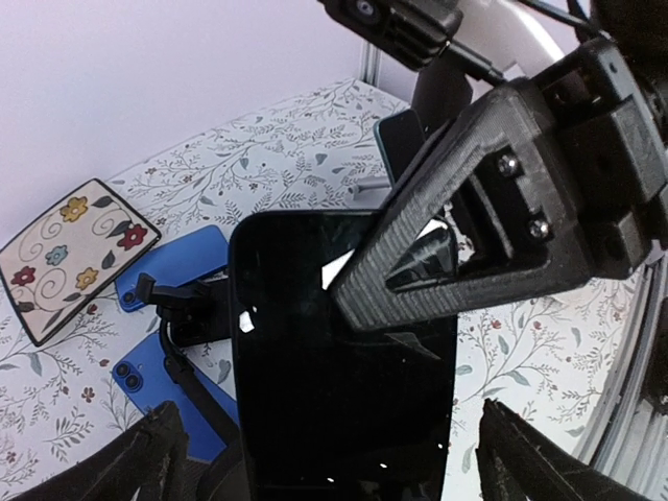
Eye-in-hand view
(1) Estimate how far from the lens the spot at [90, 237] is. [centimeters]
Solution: 40.6 cm
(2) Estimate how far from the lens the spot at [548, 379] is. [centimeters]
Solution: 31.7 cm
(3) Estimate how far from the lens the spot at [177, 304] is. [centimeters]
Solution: 31.1 cm
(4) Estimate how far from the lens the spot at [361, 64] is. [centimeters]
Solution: 74.7 cm
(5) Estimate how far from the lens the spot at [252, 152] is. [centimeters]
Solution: 54.6 cm
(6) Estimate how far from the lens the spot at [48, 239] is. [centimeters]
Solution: 39.9 cm
